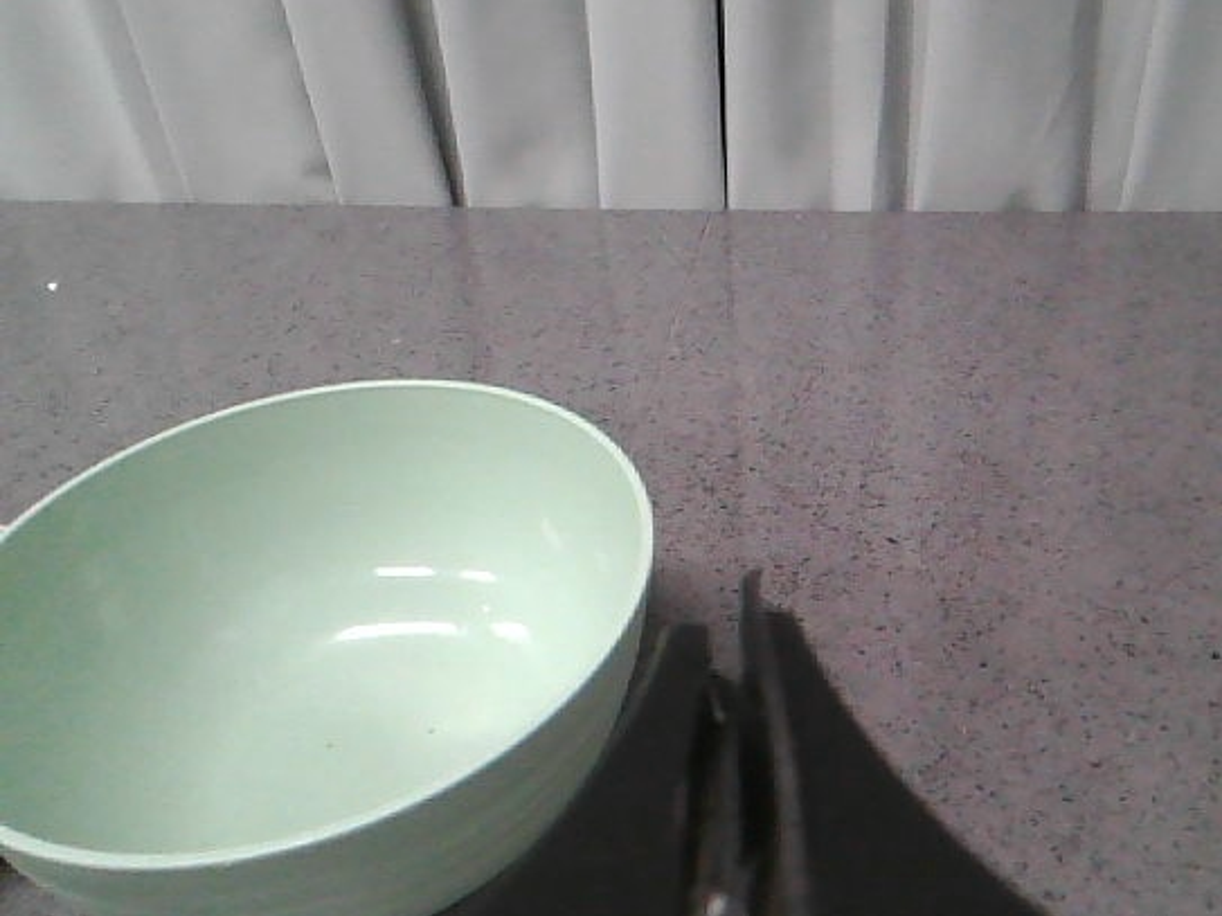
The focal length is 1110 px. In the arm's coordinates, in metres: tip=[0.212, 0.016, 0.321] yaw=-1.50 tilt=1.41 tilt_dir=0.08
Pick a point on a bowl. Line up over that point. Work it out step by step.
Bowl: pixel (322, 631)
Spot straight below the gripper: below the picture
Error right in the picture ≈ -0.160 m
Error up in the picture ≈ 0.224 m
Picture right, in the arm's axes = (cos(yaw), sin(yaw)) = (cos(-1.50), sin(-1.50)) = (0.071, -0.997)
Picture up, in the arm's axes = (-sin(yaw), cos(yaw)) = (0.997, 0.071)
Move = error right × picture right + error up × picture up = -0.160 × (0.071, -0.997) + 0.224 × (0.997, 0.071) = (0.212, 0.175) m
Goal = tip + move = (0.212, 0.016) + (0.212, 0.175) = (0.424, 0.191) m
Distance to move = √(0.212² + 0.175²) = 0.275 m
Lined up already (within 0.02 m)? 0.275 ≥ 0.02, so no
